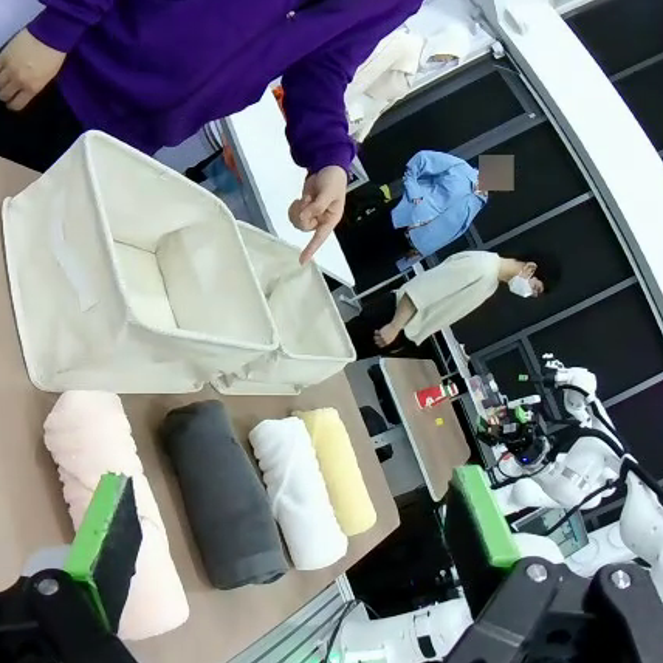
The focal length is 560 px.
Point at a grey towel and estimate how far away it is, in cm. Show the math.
Position in the image: (226, 504)
Edges: (193, 404), (252, 583)
Size in the image = √((252 - 193)² + (583 - 404)²) = 188 px
True size ≈ 19.9 cm
Distance from the camera = focal length × true size / size in the image = 560 × 19.9 / 188 = 59.3 cm
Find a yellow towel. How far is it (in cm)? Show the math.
Position in the image: (333, 446)
Edges: (316, 411), (363, 530)
Size in the image = √((363 - 316)² + (530 - 411)²) = 128 px
True size ≈ 21.3 cm
Distance from the camera = focal length × true size / size in the image = 560 × 21.3 / 128 = 93.2 cm
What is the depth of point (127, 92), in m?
0.744
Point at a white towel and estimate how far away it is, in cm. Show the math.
Position in the image: (315, 539)
Edges: (272, 420), (324, 567)
Size in the image = √((324 - 272)² + (567 - 420)²) = 156 px
True size ≈ 21.1 cm
Distance from the camera = focal length × true size / size in the image = 560 × 21.1 / 156 = 75.7 cm
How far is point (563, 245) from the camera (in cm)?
395.6
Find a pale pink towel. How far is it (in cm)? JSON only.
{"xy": [89, 434], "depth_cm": 43.9}
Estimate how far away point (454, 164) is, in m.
2.763
